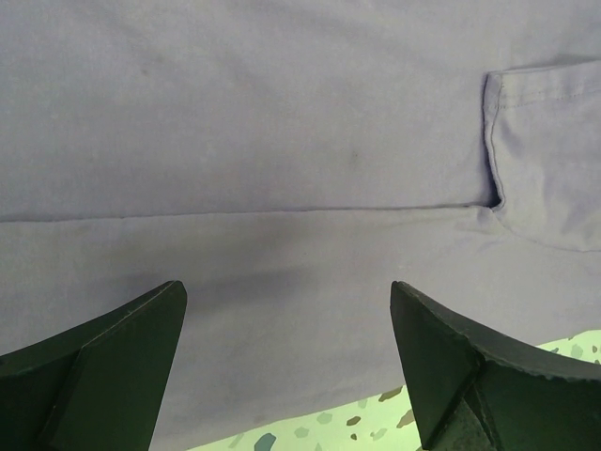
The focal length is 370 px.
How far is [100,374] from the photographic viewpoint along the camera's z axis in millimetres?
86

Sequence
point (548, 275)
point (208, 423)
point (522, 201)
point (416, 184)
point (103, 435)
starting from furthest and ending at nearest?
point (548, 275) → point (522, 201) → point (416, 184) → point (208, 423) → point (103, 435)

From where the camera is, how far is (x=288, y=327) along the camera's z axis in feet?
0.667

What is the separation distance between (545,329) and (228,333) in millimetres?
264

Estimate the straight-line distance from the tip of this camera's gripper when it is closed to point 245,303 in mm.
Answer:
50

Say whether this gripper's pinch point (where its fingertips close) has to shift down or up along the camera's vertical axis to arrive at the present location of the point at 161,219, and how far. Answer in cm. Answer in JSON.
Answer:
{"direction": "up", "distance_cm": 2.9}

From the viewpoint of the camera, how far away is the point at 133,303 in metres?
0.115

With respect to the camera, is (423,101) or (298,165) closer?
(298,165)

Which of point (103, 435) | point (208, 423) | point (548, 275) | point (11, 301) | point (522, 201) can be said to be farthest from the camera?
point (548, 275)

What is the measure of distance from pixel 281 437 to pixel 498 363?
0.183m

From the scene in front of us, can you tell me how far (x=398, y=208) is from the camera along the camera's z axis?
0.220 meters

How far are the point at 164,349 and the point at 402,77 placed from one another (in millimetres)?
180

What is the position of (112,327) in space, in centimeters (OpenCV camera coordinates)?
(-5.1, 2.6, 9.5)

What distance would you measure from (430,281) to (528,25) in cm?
17.6

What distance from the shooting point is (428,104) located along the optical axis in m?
0.213

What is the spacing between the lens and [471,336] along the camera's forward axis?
0.088 metres

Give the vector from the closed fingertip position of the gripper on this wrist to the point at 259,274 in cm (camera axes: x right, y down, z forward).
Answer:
(-1.6, 0.0, 4.2)

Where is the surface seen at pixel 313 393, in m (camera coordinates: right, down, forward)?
(0.004, 0.098, 0.218)

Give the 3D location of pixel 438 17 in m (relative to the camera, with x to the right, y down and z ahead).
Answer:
(0.075, -0.120, 0.205)

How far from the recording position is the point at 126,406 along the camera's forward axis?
9.8cm

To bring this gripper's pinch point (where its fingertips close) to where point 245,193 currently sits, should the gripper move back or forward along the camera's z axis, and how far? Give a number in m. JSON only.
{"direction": "forward", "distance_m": 0.032}

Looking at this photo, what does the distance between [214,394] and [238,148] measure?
12.8 cm

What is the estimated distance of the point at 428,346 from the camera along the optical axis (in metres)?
0.104

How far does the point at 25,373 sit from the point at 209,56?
142 mm

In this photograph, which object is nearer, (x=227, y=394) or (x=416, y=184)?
(x=227, y=394)

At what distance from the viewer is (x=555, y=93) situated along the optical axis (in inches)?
9.98
